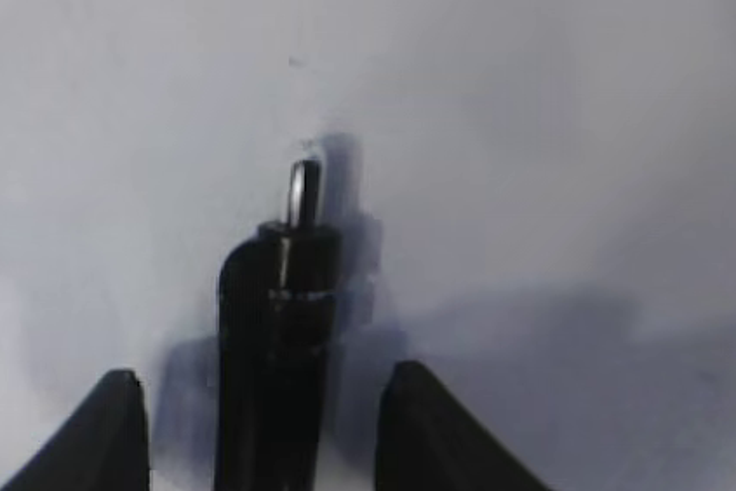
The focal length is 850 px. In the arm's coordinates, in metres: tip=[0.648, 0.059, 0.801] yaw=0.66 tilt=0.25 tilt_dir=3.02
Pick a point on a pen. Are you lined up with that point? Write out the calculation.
Pen: pixel (275, 289)
Where the gripper would land: (257, 393)
Gap right in the picture: about 0.003 m
Gap up in the picture: about 0.018 m
Picture right, in the arm's axes = (cos(yaw), sin(yaw)) = (cos(0.66), sin(0.66)) = (0.790, 0.613)
Picture up, in the arm's axes = (-sin(yaw), cos(yaw)) = (-0.613, 0.790)
Move = gap right * picture right + gap up * picture up = 0.003 * (0.790, 0.613) + 0.018 * (-0.613, 0.790) = (-0.009, 0.016) m
Goal = tip + move = (0.648, 0.059) + (-0.009, 0.016) = (0.639, 0.075) m
Distance to move = sqrt((-0.009)^2 + 0.016^2) = 0.018 m
Lined up (within 0.02 m)? 0.018 < 0.02, so yes
